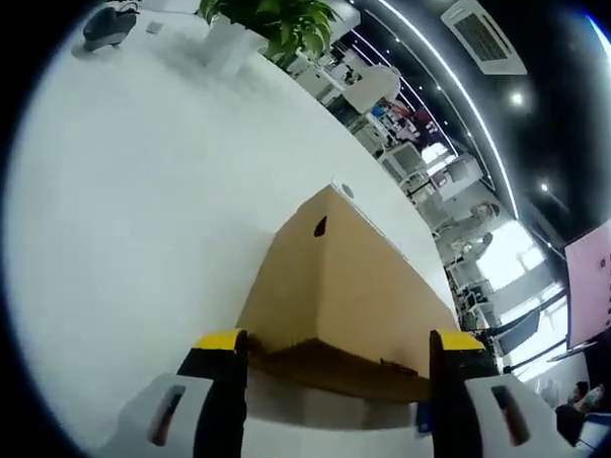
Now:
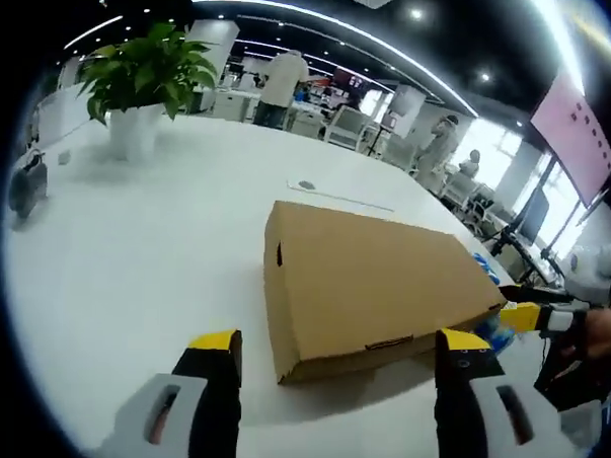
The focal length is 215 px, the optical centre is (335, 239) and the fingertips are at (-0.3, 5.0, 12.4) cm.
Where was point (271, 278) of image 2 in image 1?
[285, 248]
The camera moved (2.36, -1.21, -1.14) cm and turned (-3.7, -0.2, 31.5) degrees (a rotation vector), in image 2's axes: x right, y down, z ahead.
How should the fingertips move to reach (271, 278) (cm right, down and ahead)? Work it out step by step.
Match in image 1: (285, 248)
Lens distortion: too large to triangulate
Depth ≈ 18.4 cm
Right of the camera ≈ -5.7 cm
Down from the camera ≈ 3.4 cm
Offset = (right, down, depth) - fingertips = (-5.7, 3.4, 18.4) - (-0.3, 5.0, 12.4) = (-5.4, -1.6, 6.0) cm
Would the fingertips close on that exact spot? no
